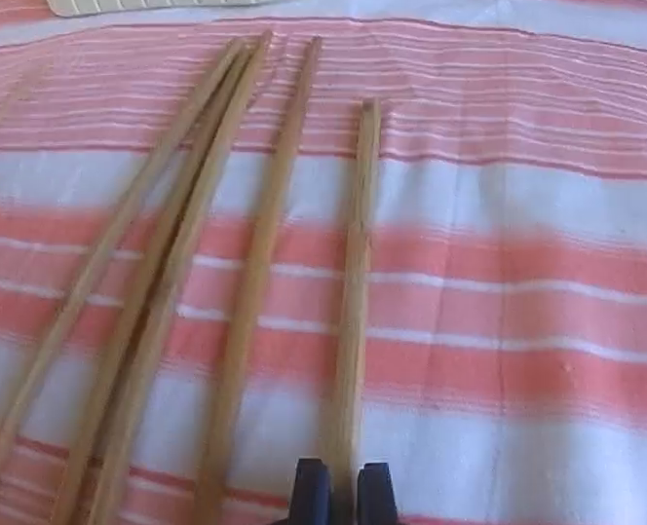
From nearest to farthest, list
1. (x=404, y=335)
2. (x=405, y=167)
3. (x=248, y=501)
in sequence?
(x=248, y=501), (x=404, y=335), (x=405, y=167)

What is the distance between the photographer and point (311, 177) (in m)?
0.185

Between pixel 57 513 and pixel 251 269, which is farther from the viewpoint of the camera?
pixel 251 269

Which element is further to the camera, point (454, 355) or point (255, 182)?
point (255, 182)

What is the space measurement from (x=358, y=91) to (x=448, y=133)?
39 millimetres

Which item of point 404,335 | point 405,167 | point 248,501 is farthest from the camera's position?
point 405,167

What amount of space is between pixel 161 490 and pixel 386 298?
0.075m

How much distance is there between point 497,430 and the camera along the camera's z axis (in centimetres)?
13.0

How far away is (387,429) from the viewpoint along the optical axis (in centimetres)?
13.5

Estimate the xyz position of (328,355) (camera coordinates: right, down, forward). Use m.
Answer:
(0.001, 0.023, 0.148)

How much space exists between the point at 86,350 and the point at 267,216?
6.5 centimetres

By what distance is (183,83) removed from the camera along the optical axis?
227 mm

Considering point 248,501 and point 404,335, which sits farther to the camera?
point 404,335

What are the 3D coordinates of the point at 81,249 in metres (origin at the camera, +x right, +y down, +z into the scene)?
(-0.077, -0.005, 0.181)

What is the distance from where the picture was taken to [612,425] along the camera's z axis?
4.94 inches

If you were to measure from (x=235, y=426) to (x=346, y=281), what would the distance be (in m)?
0.048

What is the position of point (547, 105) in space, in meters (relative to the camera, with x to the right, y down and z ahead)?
(0.077, -0.056, 0.193)

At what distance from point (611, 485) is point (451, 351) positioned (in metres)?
0.051

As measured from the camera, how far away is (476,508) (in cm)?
12.0

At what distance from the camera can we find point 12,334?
16.4cm

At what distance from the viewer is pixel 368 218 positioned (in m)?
0.172

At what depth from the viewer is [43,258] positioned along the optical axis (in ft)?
0.594

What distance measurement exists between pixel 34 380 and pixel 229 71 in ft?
0.445
